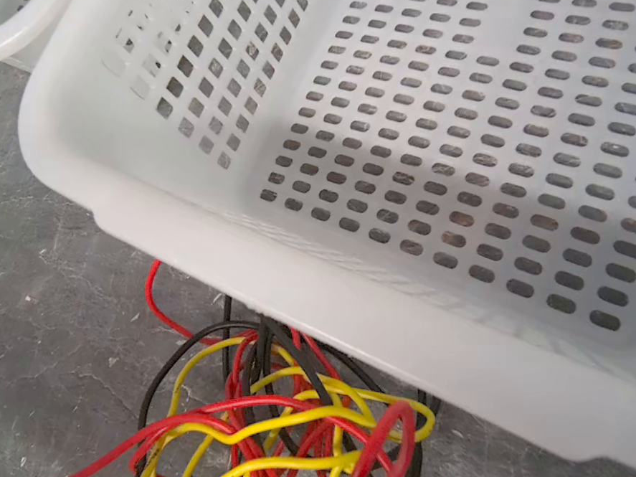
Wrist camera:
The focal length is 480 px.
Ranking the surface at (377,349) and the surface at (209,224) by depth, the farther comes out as the surface at (209,224).
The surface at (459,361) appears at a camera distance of 10.5cm.
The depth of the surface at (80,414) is 24.9cm.
